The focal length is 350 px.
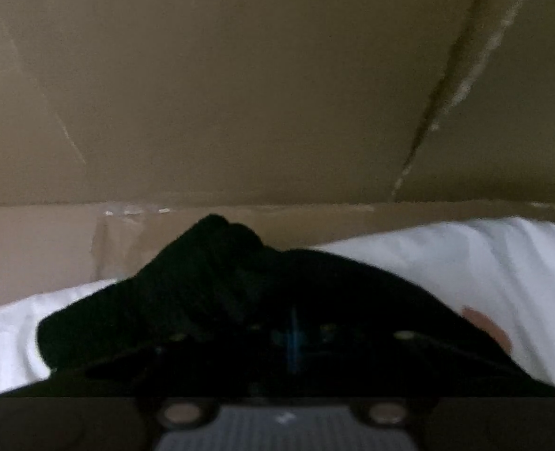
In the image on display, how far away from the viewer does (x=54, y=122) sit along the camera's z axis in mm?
167

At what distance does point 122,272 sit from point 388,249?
0.592ft

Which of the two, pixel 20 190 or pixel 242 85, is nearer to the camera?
pixel 242 85

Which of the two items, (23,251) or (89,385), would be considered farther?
(23,251)

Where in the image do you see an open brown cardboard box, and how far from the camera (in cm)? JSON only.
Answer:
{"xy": [241, 61], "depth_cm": 13.9}

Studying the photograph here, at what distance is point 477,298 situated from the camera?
0.667ft

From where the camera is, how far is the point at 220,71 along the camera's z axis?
14.4cm

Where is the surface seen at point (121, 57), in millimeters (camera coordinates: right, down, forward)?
(-71, -76, 133)

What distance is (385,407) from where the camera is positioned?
0.192ft

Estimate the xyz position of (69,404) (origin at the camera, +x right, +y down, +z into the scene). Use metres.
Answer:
(-0.043, 0.037, 0.055)

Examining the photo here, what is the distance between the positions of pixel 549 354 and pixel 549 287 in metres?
0.051

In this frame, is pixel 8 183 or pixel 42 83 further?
pixel 8 183

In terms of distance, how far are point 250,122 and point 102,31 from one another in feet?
0.293

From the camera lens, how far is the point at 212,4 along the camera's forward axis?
0.113 metres

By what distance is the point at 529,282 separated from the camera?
0.201 metres

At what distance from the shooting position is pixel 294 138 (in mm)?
186

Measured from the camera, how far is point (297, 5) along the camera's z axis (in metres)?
0.114

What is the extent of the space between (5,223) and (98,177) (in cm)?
11.9
